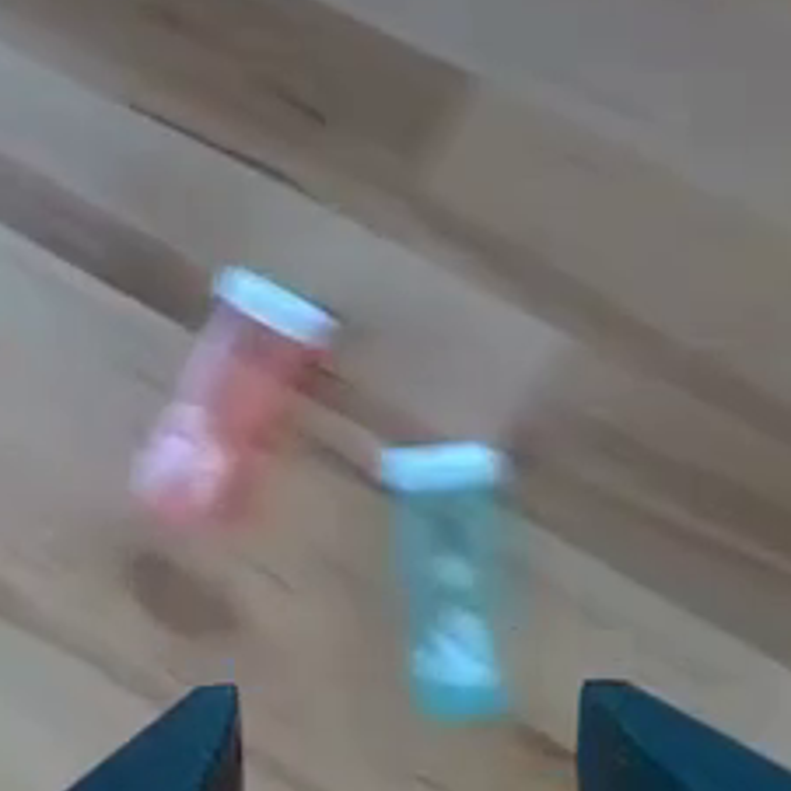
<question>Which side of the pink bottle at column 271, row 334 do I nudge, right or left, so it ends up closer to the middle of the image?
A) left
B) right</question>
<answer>A</answer>
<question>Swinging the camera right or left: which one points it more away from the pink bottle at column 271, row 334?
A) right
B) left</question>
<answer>A</answer>
